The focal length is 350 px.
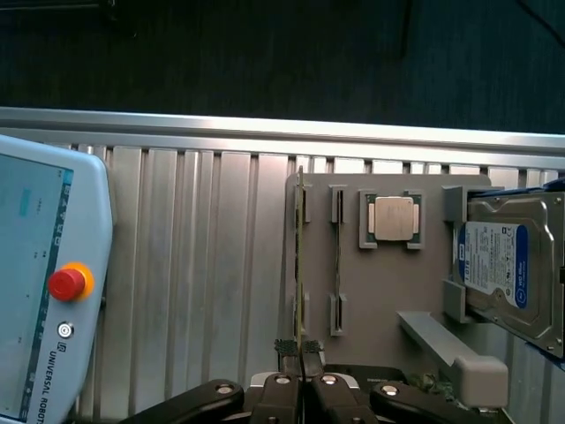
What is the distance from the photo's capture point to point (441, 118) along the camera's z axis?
1200mm

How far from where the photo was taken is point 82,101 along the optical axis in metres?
1.224

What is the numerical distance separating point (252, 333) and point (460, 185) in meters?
0.264

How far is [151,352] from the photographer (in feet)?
1.223

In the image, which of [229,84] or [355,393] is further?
[229,84]

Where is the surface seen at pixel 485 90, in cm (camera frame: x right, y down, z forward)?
(70.9, -43.8, 120.0)

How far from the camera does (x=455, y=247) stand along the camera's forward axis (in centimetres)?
34.0

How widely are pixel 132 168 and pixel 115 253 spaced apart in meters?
0.094

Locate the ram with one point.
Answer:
[299,265]

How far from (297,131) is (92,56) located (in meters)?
1.208

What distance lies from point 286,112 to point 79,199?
963 mm

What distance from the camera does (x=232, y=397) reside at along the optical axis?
3.72 inches

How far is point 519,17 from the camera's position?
1.206 meters

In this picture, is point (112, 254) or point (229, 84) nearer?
point (112, 254)

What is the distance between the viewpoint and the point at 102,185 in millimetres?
335

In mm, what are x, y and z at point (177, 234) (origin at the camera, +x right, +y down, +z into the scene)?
(-111, 20, 372)

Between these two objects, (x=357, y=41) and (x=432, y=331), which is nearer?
(x=432, y=331)

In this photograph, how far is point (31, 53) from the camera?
1237 millimetres
